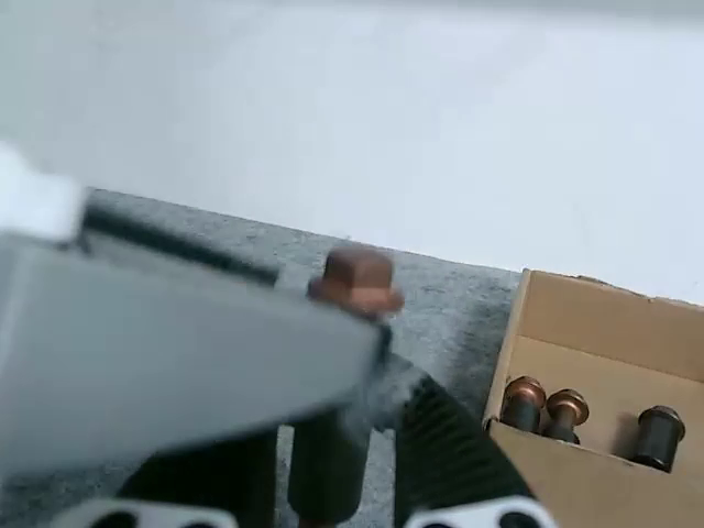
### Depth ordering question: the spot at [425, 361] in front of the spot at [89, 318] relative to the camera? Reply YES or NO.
NO

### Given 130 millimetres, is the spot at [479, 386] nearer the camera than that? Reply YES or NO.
NO

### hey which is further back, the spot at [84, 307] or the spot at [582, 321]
spot at [582, 321]

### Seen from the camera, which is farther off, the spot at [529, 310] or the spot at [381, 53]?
spot at [381, 53]

